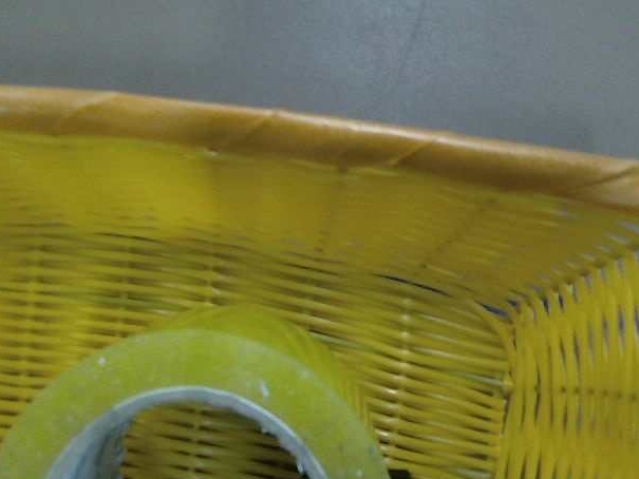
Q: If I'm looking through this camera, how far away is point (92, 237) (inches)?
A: About 7.3 in from the camera.
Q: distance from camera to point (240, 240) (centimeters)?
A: Roughly 17.9 cm from the viewpoint.
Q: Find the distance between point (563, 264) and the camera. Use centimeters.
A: The depth is 15.2 cm.
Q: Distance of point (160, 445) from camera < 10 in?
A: yes
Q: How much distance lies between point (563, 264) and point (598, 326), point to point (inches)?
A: I get 0.8 in.
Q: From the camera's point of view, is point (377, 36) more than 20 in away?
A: no
